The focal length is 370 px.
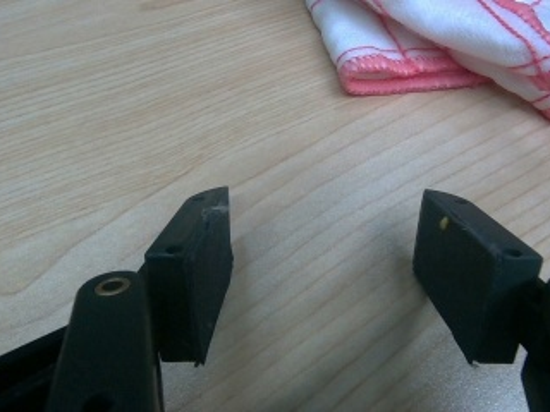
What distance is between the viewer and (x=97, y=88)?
0.465 ft

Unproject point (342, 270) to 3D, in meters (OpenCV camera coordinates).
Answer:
(0.019, 0.018, 0.104)

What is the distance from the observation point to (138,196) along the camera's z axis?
0.387ft

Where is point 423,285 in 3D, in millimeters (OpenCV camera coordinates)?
(40, 22, 98)

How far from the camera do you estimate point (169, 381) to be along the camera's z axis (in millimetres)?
92

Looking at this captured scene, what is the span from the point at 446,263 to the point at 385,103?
75 millimetres

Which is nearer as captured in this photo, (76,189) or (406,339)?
(406,339)

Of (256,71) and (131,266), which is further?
(256,71)

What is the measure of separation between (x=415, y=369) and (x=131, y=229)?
8.7 centimetres

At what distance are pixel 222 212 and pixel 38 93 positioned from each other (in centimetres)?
10.4

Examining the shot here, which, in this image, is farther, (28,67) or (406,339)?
(28,67)

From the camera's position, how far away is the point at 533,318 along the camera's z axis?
0.206 feet

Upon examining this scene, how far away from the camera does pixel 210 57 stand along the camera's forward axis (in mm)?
149

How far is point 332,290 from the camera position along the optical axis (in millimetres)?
102

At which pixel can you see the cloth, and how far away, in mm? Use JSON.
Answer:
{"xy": [476, 43], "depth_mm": 121}

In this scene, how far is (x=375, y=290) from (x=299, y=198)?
36 millimetres

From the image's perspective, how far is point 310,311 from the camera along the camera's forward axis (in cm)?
9.9

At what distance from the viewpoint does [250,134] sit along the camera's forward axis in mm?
129
